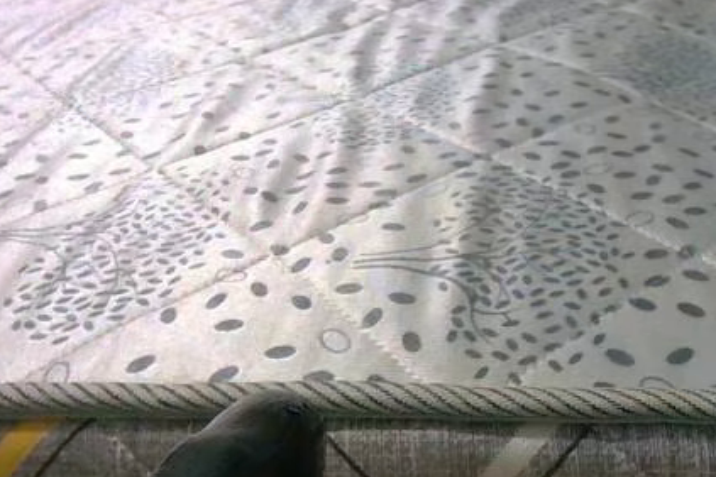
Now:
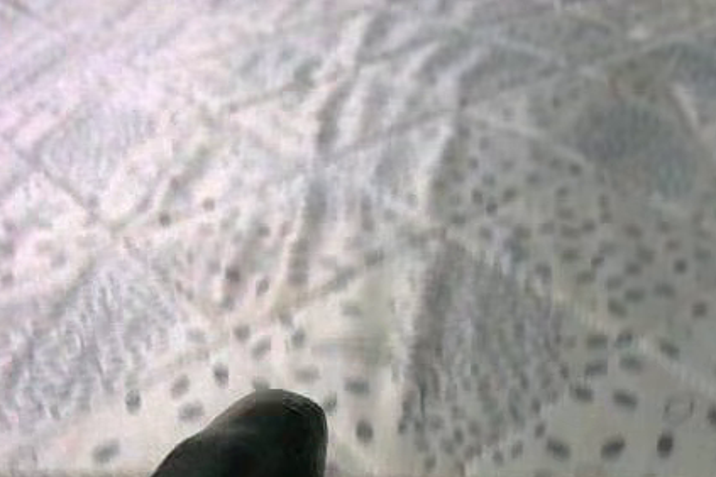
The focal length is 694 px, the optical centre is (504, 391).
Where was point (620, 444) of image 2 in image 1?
[688, 351]
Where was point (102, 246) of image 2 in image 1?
[135, 173]
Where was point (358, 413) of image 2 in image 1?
[404, 324]
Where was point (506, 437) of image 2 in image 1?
[564, 345]
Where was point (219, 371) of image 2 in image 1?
[256, 285]
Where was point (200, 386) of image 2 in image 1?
[237, 299]
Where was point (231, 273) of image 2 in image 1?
[267, 196]
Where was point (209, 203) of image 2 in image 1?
[243, 134]
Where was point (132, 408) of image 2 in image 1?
[167, 320]
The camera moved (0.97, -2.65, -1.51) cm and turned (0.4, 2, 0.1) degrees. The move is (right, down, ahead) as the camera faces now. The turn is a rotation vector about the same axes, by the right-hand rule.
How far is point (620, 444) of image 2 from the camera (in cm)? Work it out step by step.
In image 1: (688, 351)
Lens distortion: small
Without the rotation = (688, 351) rotated by (-0.4, -2, -0.1) degrees = (662, 356)
Parallax in y = 356 - 444 = -88 px
Pixels from centre = 356 - 391 = -35 px
Depth = (focal length * move down - pixels from centre * move ahead) / parallax = (694 * (-2.65) - (-35) * (-1.51)) / (-88) = (-1839.1 - 52.85) / (-88) = -1891.95 / (-88) = 21.5 cm
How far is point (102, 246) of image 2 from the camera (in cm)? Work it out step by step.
In image 1: (135, 173)
Lens distortion: small
Without the rotation = (135, 173) rotated by (-0.4, -2, -0.1) degrees = (104, 175)
Parallax in y = 175 - 246 = -71 px
Pixels from centre = 175 - 391 = -216 px
Depth = (focal length * move down - pixels from centre * move ahead) / parallax = (694 * (-2.65) - (-216) * (-1.51)) / (-71) = (-1839.1 - 326.16) / (-71) = -2165.26 / (-71) = 30.5 cm
